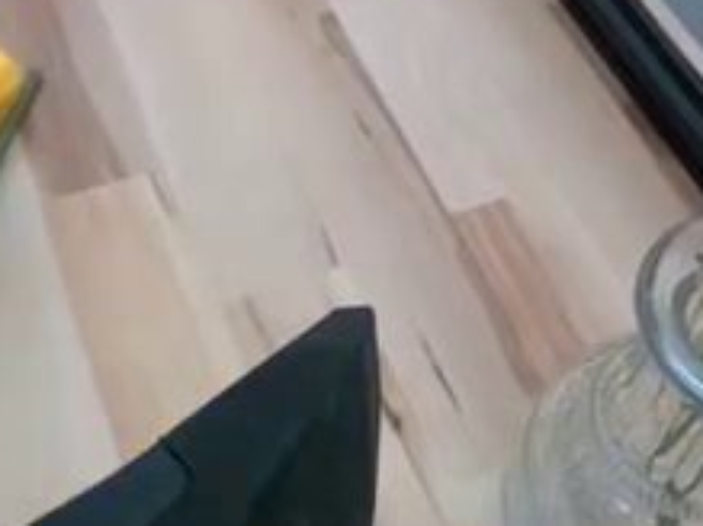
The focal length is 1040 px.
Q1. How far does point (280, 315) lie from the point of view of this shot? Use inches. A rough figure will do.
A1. Roughly 14 inches from the viewpoint.

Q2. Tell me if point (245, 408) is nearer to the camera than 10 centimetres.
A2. Yes.

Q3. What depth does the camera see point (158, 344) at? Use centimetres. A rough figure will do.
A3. It's roughly 34 centimetres from the lens.

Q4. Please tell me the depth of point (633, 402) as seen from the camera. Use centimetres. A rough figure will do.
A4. Looks like 22 centimetres.

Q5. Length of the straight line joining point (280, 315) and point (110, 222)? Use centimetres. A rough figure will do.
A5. Estimated: 7 centimetres.

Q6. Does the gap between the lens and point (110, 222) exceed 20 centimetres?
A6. Yes.

